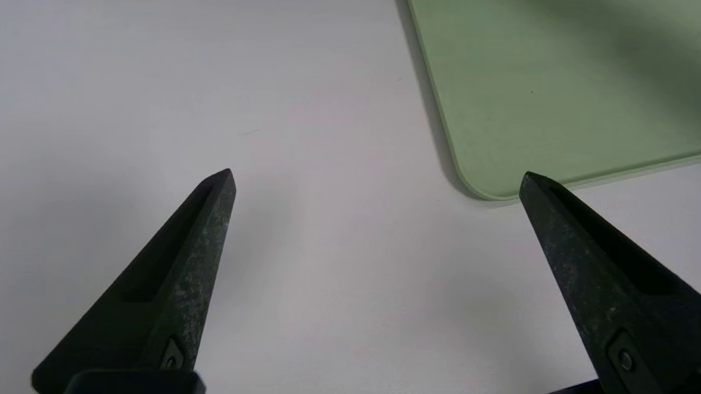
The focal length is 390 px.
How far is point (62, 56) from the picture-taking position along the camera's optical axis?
29.6 cm

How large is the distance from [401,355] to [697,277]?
0.807 feet

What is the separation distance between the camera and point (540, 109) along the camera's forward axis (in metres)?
0.321

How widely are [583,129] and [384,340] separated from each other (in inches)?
9.39

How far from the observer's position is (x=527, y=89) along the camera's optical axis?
1.062 ft

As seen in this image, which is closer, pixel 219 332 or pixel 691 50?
pixel 219 332

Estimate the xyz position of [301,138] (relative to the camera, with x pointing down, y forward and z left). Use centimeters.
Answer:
(-4.5, 29.9, 3.8)

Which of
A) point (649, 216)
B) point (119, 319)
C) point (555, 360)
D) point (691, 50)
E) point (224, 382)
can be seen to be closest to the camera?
point (119, 319)

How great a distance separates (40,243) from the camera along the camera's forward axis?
0.264 m

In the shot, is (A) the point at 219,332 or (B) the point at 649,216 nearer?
(A) the point at 219,332

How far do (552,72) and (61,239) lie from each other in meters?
0.406

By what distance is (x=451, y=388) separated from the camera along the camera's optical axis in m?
0.268

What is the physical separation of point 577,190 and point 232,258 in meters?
0.275

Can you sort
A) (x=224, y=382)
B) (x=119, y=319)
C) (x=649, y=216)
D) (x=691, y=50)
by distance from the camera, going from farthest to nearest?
(x=691, y=50) > (x=649, y=216) > (x=224, y=382) > (x=119, y=319)

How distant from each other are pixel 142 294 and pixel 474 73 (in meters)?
0.310

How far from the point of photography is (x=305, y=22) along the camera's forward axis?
1.054 feet

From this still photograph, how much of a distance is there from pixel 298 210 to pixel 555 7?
0.295m

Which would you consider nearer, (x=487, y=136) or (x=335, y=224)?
(x=335, y=224)

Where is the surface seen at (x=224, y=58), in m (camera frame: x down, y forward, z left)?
(-0.112, 0.308, 0.101)

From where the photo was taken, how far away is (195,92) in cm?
29.9

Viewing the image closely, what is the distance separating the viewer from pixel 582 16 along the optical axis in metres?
0.346

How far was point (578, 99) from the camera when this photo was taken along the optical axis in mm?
326

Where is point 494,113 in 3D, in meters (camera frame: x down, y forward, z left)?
(-0.068, 0.316, -0.119)
